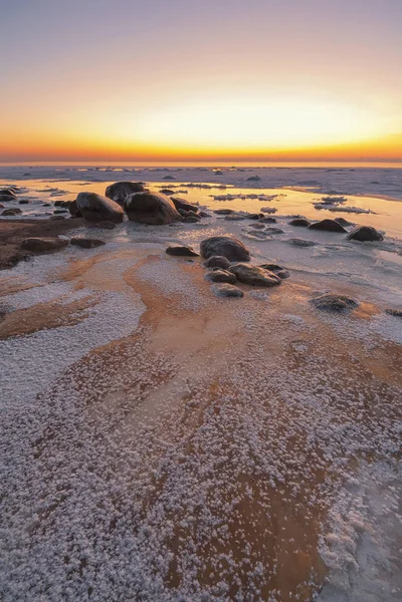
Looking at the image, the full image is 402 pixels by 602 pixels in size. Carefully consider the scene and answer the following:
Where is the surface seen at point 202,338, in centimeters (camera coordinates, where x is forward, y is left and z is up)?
(371, -2, -44)

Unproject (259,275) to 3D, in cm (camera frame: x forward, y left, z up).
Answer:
(555, -104, 45)

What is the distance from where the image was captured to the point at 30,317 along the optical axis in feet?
13.1

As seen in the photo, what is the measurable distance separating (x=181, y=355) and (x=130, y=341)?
65cm

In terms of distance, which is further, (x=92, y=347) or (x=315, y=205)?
(x=315, y=205)

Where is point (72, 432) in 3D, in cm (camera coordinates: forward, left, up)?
(236, 96, -99)

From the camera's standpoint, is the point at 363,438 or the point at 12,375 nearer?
the point at 363,438

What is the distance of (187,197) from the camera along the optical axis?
2011 centimetres

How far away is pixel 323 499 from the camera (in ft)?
6.45

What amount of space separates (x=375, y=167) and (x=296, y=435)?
86.3 meters

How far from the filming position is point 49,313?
4117 millimetres

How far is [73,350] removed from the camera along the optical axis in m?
3.35

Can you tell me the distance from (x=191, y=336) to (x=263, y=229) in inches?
292

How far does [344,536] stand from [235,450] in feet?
2.56

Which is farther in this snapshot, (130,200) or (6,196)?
(6,196)

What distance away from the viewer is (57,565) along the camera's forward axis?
1602 mm

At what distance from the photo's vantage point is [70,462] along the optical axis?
83.7 inches

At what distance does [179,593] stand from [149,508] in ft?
1.47

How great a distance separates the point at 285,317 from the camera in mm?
4285

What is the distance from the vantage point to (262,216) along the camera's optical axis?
40.7ft

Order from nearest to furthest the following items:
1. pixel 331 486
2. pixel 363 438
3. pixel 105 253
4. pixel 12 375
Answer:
1. pixel 331 486
2. pixel 363 438
3. pixel 12 375
4. pixel 105 253

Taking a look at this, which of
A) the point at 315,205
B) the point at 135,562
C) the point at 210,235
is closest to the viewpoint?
the point at 135,562

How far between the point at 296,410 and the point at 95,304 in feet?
9.97
